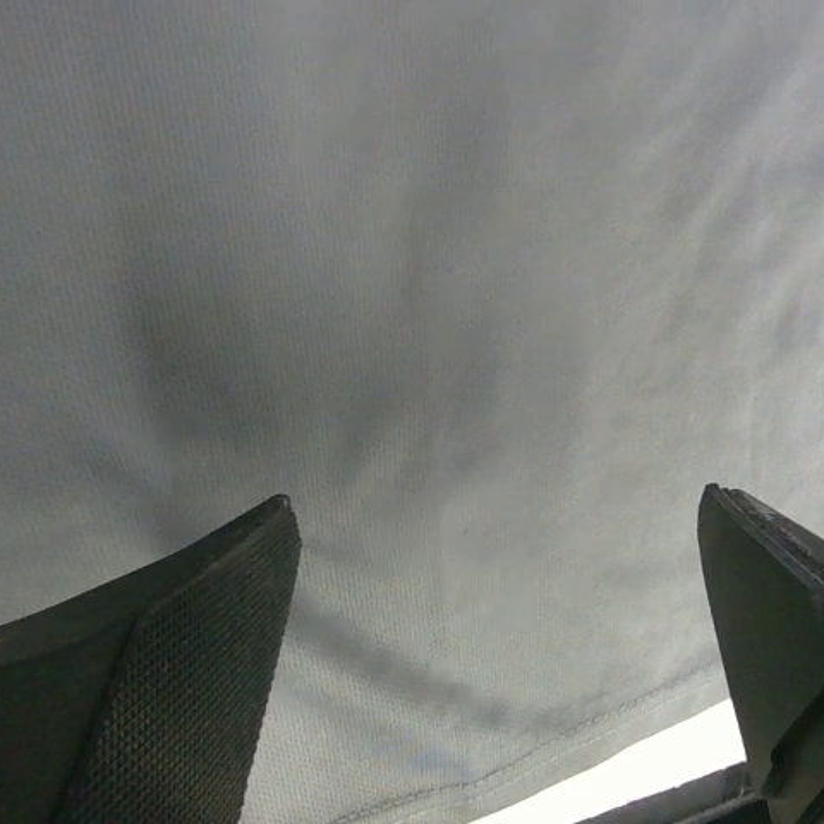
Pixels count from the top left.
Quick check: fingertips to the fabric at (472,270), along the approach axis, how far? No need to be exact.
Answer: Approximately 55 mm.
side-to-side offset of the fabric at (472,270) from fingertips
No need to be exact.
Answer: Maybe 8 mm to the left.
